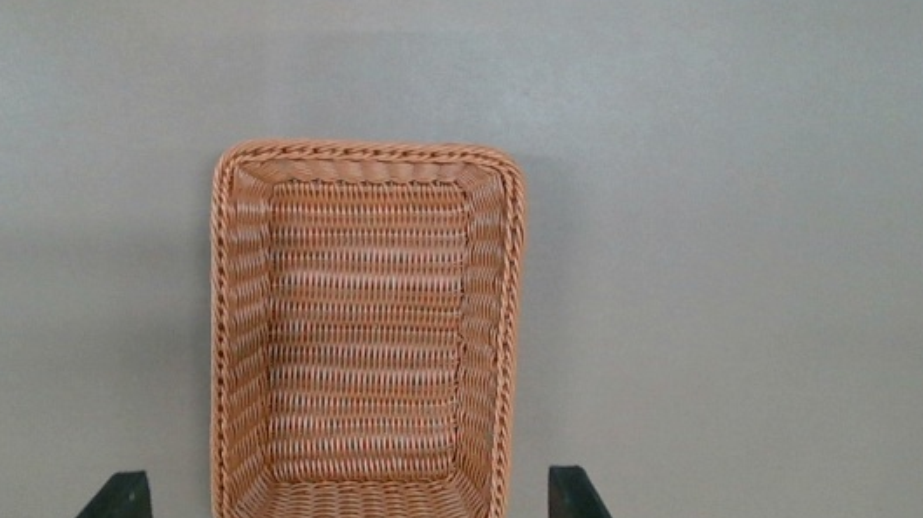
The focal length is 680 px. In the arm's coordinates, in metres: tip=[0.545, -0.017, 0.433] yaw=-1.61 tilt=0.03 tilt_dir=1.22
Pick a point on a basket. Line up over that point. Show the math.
Basket: at (365, 259)
Spot straight below the gripper: (390, 250)
Error right in the image ≈ -0.022 m
Error up in the image ≈ -0.007 m
Image right, in the arm's axes = (cos(yaw), sin(yaw)) = (cos(-1.61), sin(-1.61)) = (-0.039, -0.999)
Image up, in the arm's axes = (-sin(yaw), cos(yaw)) = (0.999, -0.039)
Move = error right × image right + error up × image up = -0.022 × (-0.039, -0.999) + (-0.007) × (0.999, -0.039) = (-0.006, 0.022) m
New position = tip + move = (0.545, -0.017) + (-0.006, 0.022) = (0.539, 0.005) m
Length of the move = √((-0.006)² + 0.022²) = 0.023 m
Lined up to begin with (within 0.02 m)? 0.023 ≥ 0.02, so no
